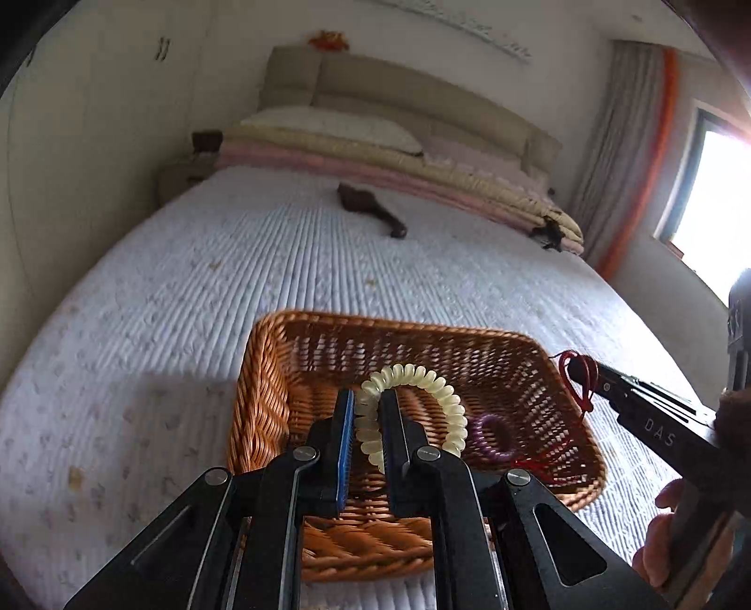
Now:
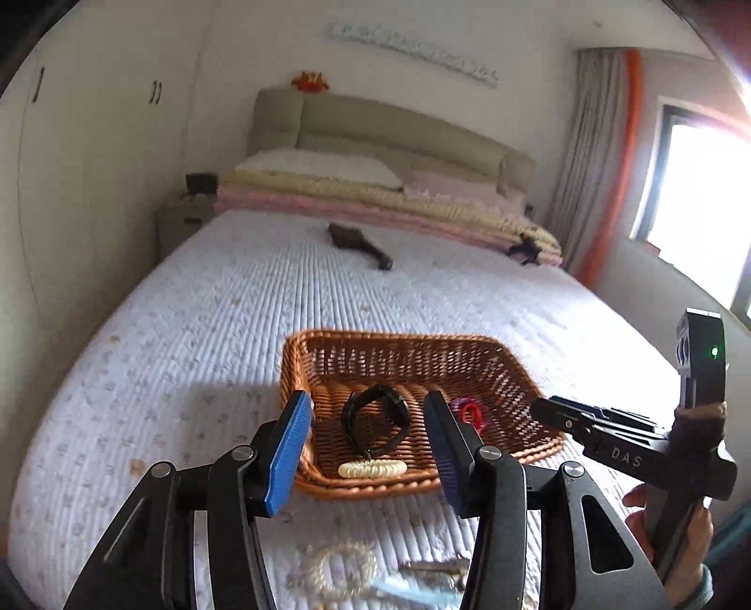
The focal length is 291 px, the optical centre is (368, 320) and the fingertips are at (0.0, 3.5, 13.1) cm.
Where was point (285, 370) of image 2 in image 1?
[245, 369]
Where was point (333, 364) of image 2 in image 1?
[321, 358]
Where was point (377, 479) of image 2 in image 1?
[364, 554]
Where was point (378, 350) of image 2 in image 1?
[382, 342]
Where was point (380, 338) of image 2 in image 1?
[387, 327]
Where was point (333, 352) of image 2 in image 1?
[321, 341]
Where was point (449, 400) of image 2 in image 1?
[470, 415]
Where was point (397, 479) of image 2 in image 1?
[394, 555]
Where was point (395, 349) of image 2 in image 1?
[406, 342]
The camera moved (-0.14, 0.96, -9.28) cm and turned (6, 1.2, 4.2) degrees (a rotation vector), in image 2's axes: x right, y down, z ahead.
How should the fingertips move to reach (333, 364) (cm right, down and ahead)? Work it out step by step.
Match in image 1: (321, 358)
Lens distortion: small
With the camera's turn undone = (321, 358) rotated by (-6, -1.2, -4.2) degrees = (318, 393)
Disparity in y = 393 - 364 = 29 px
Pixels from centre = 393 - 320 = 73 px
Depth = (focal length × move down - pixels from centre × move ahead) / disparity = (291 × 0.96 - 73 × (-9.28)) / 29 = (279.36 - (-677.44)) / 29 = 956.8 / 29 = 33.0 cm
Right of the camera = (x - centre x) × depth / focal length = (333 - 368) × 33.0 / 291 = -4.0 cm
Down from the camera = (y - centre y) × depth / focal length = (364 - 320) × 33.0 / 291 = 5.0 cm
Offset = (right, down, depth) - fingertips = (-4.0, 5.0, 33.0) - (0.0, 3.5, 13.1) = (-4.0, 1.5, 19.9) cm
Would closing now pinch that exact spot? no
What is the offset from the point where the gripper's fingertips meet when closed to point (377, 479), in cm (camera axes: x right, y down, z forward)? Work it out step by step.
Match in image 1: (364, 554)
Lens distortion: too large to triangulate
Depth ≈ 18.8 cm
Right of the camera ≈ 0.6 cm
Down from the camera ≈ 11.5 cm
Offset = (right, down, depth) - fingertips = (0.6, 11.5, 18.8) - (0.0, 3.5, 13.1) = (0.6, 8.0, 5.7) cm
Would closing now pinch that exact spot? no
